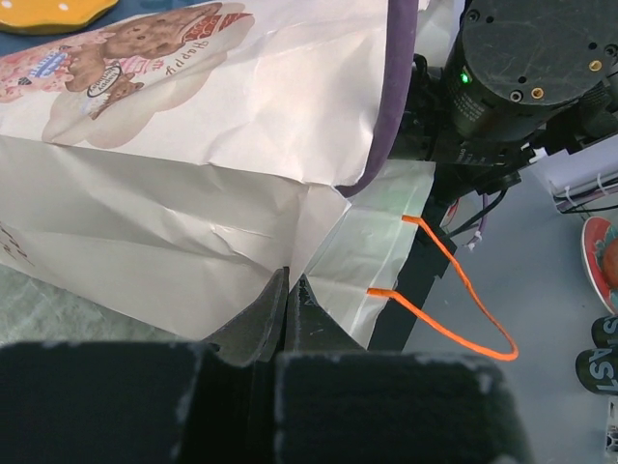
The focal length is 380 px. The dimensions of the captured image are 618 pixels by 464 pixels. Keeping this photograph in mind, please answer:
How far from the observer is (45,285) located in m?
0.29

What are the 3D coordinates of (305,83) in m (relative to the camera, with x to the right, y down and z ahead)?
(-0.001, -0.052, 0.129)

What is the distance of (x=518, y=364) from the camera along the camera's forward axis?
529 millimetres

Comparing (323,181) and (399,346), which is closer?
(323,181)

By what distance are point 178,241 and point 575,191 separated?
0.79 metres

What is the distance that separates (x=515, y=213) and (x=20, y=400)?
2.390 feet

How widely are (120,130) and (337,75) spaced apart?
8.5cm

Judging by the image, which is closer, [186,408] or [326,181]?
[186,408]

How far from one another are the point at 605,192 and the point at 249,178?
2.532 ft

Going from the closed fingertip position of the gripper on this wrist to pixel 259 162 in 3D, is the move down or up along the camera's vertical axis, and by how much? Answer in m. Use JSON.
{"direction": "up", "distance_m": 0.041}

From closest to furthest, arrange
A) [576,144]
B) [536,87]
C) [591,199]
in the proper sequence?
1. [536,87]
2. [576,144]
3. [591,199]

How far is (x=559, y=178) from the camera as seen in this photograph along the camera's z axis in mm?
735

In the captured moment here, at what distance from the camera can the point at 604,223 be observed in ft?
2.42

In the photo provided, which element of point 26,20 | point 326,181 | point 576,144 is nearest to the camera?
point 326,181

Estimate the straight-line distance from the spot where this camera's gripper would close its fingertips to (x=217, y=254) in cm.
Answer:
3.4

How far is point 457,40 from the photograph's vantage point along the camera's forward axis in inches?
5.82

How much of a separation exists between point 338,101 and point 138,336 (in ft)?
0.91

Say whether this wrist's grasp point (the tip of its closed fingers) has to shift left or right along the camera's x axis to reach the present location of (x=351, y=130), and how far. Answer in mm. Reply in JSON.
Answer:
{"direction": "right", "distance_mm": 19}

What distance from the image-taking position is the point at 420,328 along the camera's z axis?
1.510 feet

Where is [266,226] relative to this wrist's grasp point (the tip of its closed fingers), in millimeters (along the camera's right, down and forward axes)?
(-9, -21, -10)

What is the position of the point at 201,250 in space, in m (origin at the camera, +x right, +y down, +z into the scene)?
(-0.045, 0.007, 0.159)

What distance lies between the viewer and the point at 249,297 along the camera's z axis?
0.16 m

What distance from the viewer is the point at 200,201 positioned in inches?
5.62

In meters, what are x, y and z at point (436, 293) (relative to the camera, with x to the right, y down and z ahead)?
(0.169, 0.077, 0.493)

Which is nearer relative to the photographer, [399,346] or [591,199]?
[399,346]

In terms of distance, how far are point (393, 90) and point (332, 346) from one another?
67 mm

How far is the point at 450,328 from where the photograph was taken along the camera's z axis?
0.48 meters
